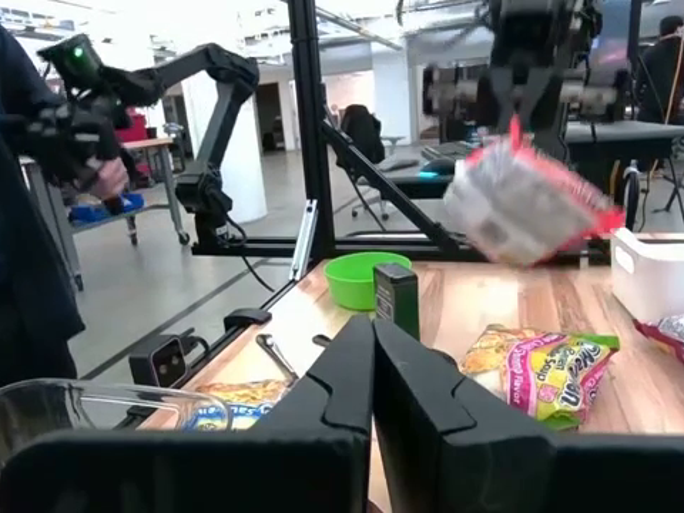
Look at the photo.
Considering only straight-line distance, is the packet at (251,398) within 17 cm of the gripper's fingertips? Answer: no
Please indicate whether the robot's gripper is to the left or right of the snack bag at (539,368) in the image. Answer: left
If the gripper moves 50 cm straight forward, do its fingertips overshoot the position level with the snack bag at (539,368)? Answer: yes
